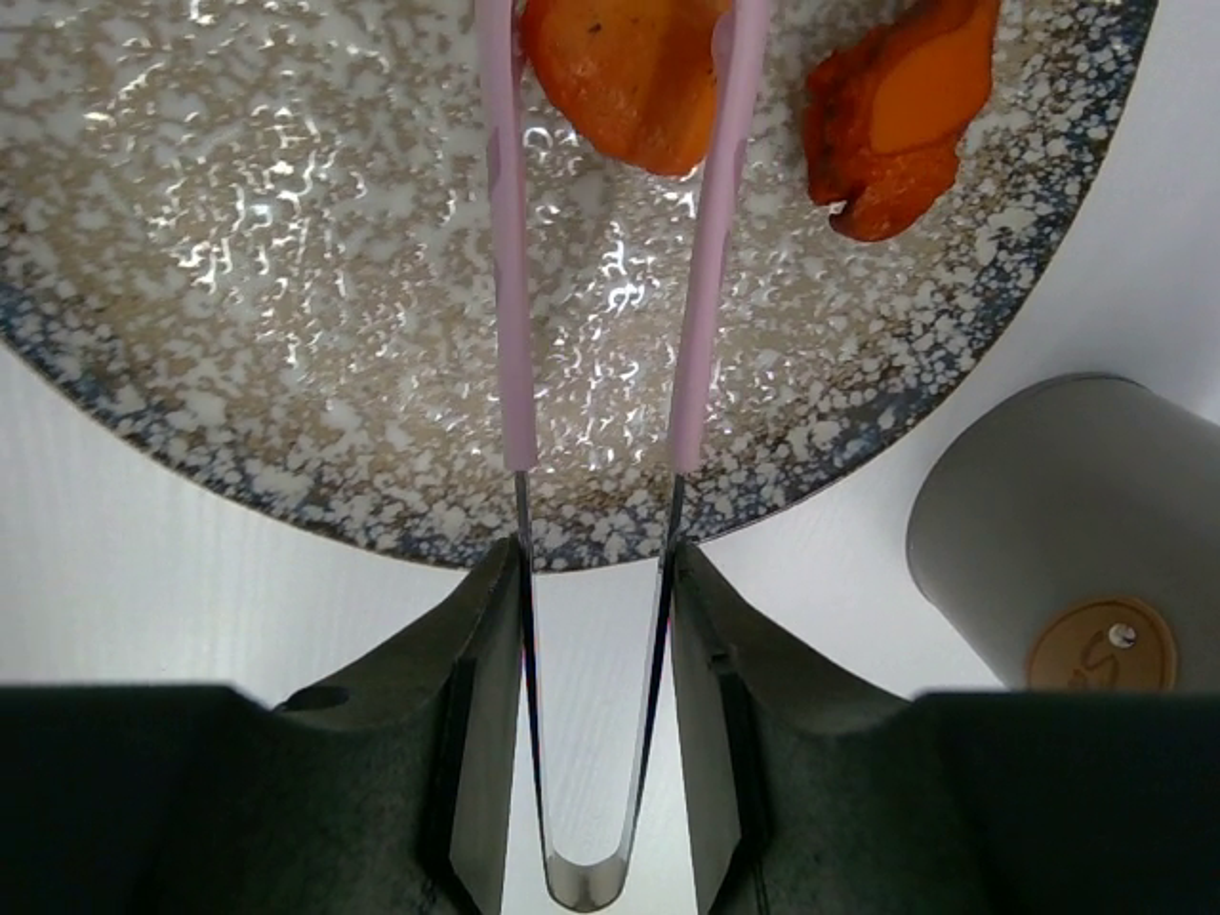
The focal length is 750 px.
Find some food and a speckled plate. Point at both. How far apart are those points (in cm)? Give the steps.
Food: pixel (896, 103), depth ≈ 15.5 cm
Speckled plate: pixel (243, 214), depth ≈ 16.6 cm
Gap across the image ≈ 14.4 cm
Depth gap = 16.6 − 15.5 = 1.1 cm
Straight-line distance = √(gap across the image² + depth gap²) = √(14.4² + 1.1²) = 14.4 cm
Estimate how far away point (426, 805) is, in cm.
6.1
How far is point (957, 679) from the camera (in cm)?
31.2
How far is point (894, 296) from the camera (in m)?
0.21
